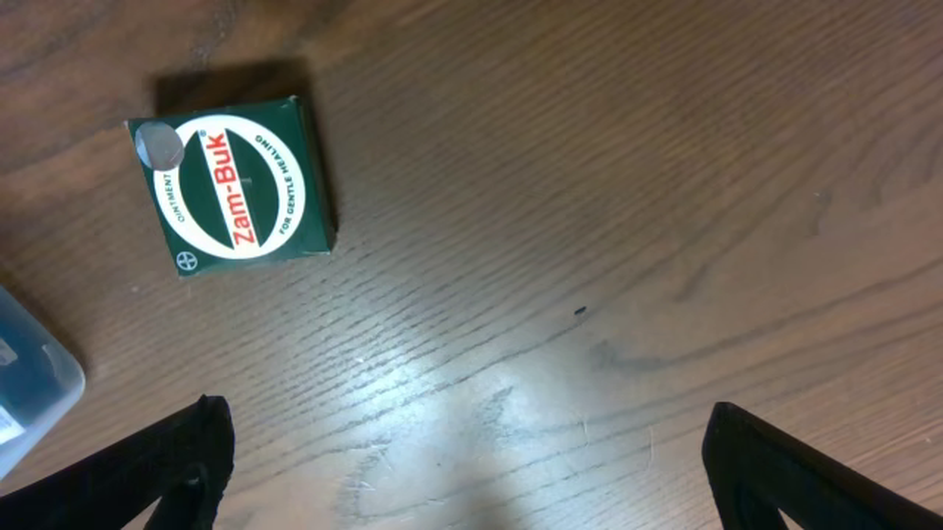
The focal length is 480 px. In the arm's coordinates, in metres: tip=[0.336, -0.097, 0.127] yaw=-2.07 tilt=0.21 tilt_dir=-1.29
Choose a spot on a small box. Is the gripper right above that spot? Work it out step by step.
Small box: pixel (240, 199)
Where the gripper would land: (425, 254)
Error right in the image ≈ -0.072 m
Error up in the image ≈ 0.031 m
Image right, in the arm's axes = (cos(yaw), sin(yaw)) = (cos(-2.07), sin(-2.07)) = (-0.479, -0.878)
Image up, in the arm's axes = (-sin(yaw), cos(yaw)) = (0.878, -0.479)
Move = error right * image right + error up * image up = -0.072 * (-0.479, -0.878) + 0.031 * (0.878, -0.479) = (0.062, 0.048) m
New position = tip + move = (0.336, -0.097) + (0.062, 0.048) = (0.398, -0.049) m
Length of the move = sqrt(0.062^2 + 0.048^2) = 0.078 m
Lined up (within 0.02 m)? 0.078 >= 0.02, so no
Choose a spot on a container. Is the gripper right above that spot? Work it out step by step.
Container: pixel (40, 373)
Where the gripper would land: (425, 254)
Error right in the image ≈ -0.169 m
Error up in the image ≈ -0.045 m
Image right, in the arm's axes = (cos(yaw), sin(yaw)) = (cos(-2.07), sin(-2.07)) = (-0.479, -0.878)
Image up, in the arm's axes = (-sin(yaw), cos(yaw)) = (0.878, -0.479)
Move = error right * image right + error up * image up = -0.169 * (-0.479, -0.878) + (-0.045) * (0.878, -0.479) = (0.041, 0.170) m
New position = tip + move = (0.336, -0.097) + (0.041, 0.170) = (0.377, 0.073) m
Length of the move = sqrt(0.041^2 + 0.170^2) = 0.175 m
Lined up (within 0.02 m)? 0.175 >= 0.02, so no
